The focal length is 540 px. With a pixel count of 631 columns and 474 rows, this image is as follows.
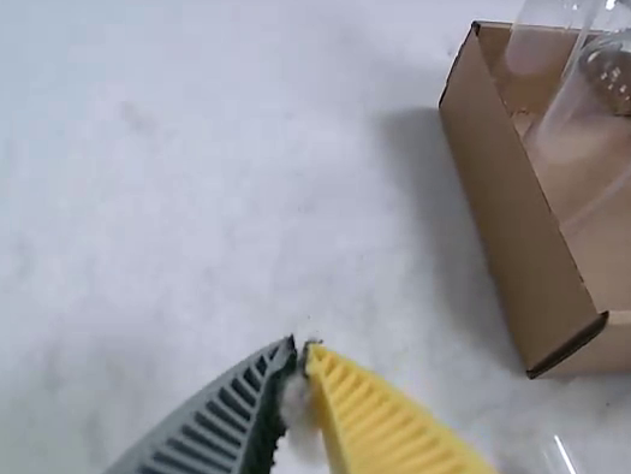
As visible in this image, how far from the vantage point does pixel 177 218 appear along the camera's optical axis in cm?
23.1

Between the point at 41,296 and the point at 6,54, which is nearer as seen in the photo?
the point at 41,296

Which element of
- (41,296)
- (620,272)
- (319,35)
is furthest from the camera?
(319,35)

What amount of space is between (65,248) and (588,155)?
20.4 cm

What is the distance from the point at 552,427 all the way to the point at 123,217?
18.9 centimetres

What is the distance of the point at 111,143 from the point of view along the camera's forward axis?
248 mm

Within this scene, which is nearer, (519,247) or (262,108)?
(519,247)

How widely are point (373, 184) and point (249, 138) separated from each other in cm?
6.4

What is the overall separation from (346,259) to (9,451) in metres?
0.137

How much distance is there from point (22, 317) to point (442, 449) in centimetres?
16.4

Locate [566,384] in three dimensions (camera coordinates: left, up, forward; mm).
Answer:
(-101, -59, 214)

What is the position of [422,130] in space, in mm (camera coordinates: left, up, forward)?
(-57, 56, 284)

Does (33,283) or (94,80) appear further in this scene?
(94,80)

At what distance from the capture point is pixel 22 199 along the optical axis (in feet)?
0.739

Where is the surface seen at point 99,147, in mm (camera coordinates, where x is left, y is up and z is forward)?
(96, 40, 246)

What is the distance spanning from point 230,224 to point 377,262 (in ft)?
0.216

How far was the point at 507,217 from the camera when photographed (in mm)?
222

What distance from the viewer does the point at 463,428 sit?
199mm

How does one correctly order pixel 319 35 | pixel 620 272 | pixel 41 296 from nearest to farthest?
1. pixel 41 296
2. pixel 620 272
3. pixel 319 35

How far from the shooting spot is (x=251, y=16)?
316mm

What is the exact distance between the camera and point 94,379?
190 millimetres

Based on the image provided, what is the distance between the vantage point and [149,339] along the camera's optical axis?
20.1 cm

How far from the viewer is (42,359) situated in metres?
0.191
